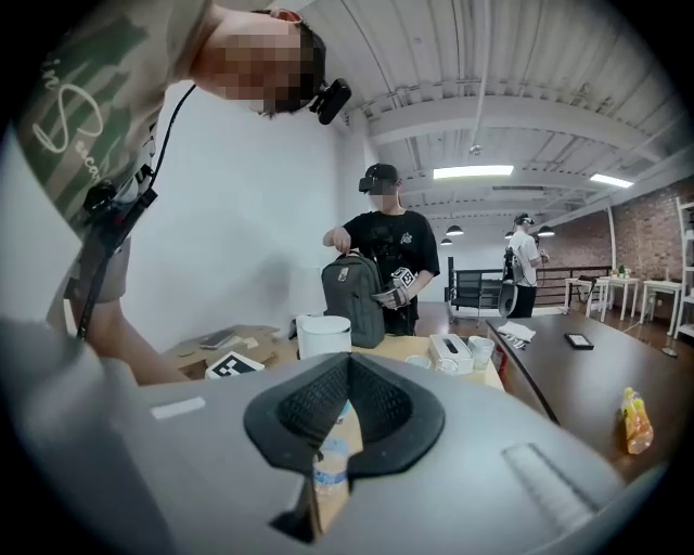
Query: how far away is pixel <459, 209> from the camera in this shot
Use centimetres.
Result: Maybe 426.9 centimetres.
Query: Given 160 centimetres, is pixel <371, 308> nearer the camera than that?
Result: yep
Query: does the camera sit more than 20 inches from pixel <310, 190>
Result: yep
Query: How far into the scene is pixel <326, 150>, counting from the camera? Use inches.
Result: 50.2 inches from the camera.
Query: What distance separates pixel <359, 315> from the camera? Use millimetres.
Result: 690 millimetres from the camera.
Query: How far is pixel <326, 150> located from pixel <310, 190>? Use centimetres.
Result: ~54.8 centimetres
